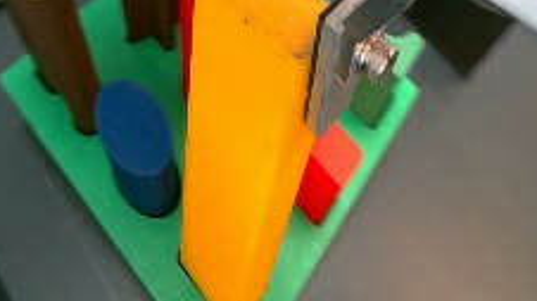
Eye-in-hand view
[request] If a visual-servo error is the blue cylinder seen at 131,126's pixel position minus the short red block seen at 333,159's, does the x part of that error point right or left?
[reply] Left
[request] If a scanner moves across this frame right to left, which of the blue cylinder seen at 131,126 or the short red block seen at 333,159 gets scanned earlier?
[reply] The short red block
